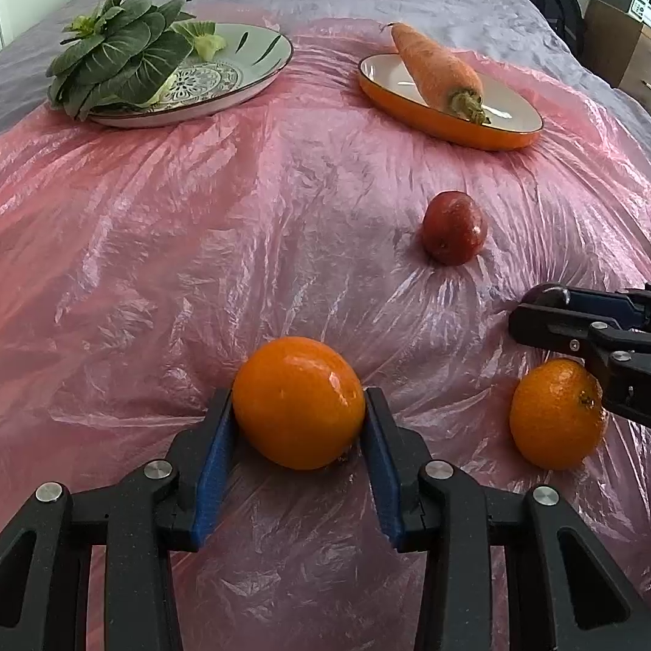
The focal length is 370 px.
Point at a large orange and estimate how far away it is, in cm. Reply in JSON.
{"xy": [298, 402], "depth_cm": 9.8}
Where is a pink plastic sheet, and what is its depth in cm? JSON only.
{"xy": [112, 256], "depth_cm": 13.7}
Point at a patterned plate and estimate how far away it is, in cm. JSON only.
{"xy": [233, 80], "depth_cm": 27.7}
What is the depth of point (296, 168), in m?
0.182
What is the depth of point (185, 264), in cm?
14.0
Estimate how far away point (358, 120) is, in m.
0.232
